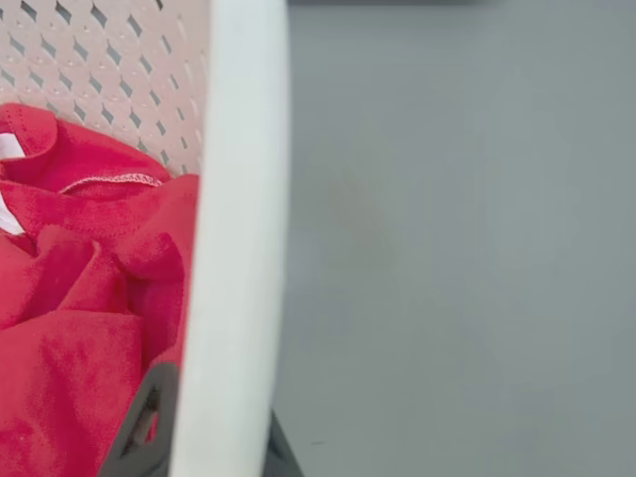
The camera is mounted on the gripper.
the surface at [88, 75] depth:
16.8 cm
Euclidean the surface at [127, 15]–the surface at [55, 223]:
7.1 cm
the surface at [117, 102] z-depth:
17.5 cm
camera depth of the surface at [50, 159]:
17.9 cm
deeper object, the surface at [127, 15] vs the surface at [125, 182]:
The surface at [125, 182]
3D dist the surface at [117, 102] to the surface at [125, 182]:
2.6 cm
